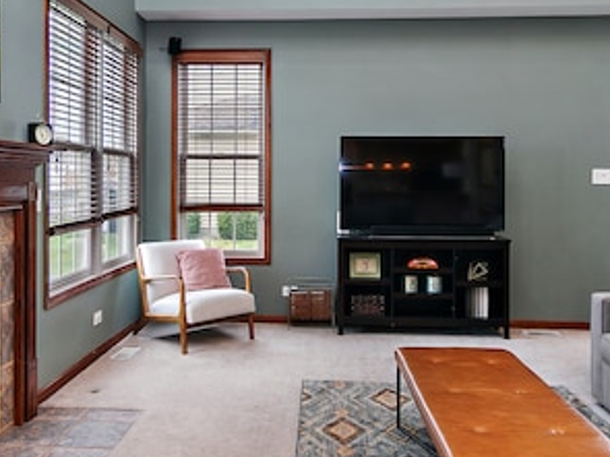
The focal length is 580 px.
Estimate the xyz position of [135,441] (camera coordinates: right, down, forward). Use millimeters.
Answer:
(-821, 1024, 2843)

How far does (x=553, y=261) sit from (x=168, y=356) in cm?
337

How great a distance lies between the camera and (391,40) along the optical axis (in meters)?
5.08

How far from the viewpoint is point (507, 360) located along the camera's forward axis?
9.22 feet

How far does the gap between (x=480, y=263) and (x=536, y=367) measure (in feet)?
3.47

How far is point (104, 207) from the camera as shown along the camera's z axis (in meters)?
4.24

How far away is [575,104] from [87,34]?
13.3 ft

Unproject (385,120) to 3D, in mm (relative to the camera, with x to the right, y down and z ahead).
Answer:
(727, -979, 5151)

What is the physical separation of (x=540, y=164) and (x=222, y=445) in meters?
3.73

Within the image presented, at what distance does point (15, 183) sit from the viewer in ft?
9.49

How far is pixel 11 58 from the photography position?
3.00m

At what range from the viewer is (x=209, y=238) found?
5.34 metres

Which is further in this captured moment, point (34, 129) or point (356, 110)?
point (356, 110)

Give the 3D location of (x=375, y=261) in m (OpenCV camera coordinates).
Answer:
(0.60, 0.27, 4.91)

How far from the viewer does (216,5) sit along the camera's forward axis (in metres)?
4.69

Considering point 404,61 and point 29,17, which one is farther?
point 404,61

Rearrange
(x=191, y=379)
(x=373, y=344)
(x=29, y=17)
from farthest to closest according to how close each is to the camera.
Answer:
(x=373, y=344), (x=191, y=379), (x=29, y=17)

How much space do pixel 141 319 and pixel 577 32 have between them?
4545 mm

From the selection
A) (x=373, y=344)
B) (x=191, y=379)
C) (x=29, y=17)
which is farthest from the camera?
(x=373, y=344)

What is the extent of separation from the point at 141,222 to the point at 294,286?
1492 mm

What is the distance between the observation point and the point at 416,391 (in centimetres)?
239

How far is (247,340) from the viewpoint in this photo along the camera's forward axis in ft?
15.2

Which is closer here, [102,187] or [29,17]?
[29,17]
